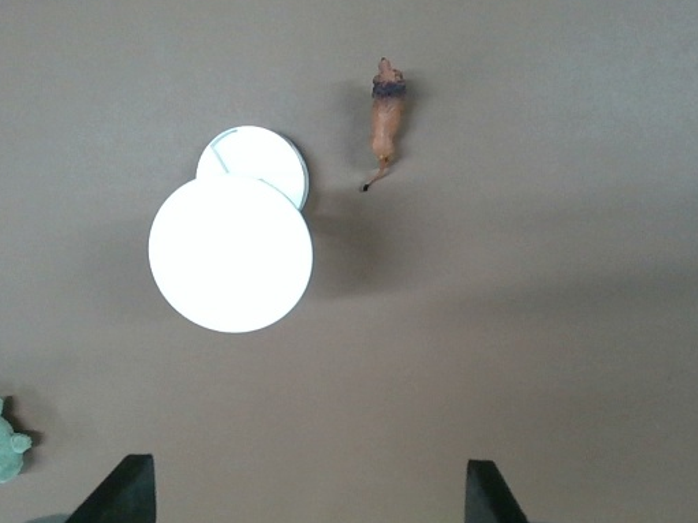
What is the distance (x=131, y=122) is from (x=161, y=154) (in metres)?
0.05

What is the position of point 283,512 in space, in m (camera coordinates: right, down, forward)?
(-0.086, 0.331, 0.676)

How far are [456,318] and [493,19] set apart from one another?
32.5 cm

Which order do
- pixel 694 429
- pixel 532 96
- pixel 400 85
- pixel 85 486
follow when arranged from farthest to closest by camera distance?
pixel 85 486 > pixel 694 429 > pixel 532 96 > pixel 400 85

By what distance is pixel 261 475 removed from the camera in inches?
26.30

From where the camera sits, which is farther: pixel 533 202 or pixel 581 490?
pixel 581 490

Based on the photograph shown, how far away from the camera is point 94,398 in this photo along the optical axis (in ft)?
2.17

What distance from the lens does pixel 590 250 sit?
600mm

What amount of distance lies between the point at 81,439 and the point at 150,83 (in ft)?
1.49

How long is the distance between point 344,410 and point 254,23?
1.487ft

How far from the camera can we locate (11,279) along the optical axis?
63.8cm

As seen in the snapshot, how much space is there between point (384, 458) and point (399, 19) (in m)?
0.51

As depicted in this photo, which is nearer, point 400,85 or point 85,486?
point 400,85

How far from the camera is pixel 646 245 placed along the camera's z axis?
595 millimetres

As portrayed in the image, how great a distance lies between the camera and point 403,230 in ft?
1.99

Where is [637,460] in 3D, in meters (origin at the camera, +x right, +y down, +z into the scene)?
(0.357, 0.247, 0.639)

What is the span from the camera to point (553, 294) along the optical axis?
2.000 feet

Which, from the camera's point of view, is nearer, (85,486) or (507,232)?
(507,232)

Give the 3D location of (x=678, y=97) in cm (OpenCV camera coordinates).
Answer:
(34.8, -17.3, 56.8)

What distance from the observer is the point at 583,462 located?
643 millimetres

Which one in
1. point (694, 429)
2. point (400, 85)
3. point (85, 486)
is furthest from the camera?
point (85, 486)

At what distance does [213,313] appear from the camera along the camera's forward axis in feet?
1.28

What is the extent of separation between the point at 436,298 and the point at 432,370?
0.295 ft
